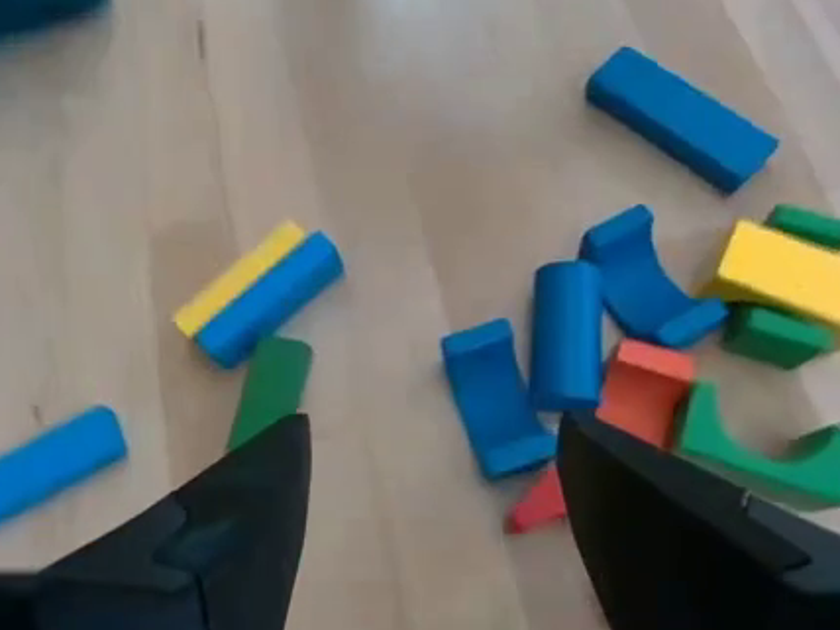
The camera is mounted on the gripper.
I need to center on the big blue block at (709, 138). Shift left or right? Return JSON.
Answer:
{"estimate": "right"}
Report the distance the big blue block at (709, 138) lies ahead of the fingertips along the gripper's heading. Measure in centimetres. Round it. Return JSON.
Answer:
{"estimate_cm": 22}
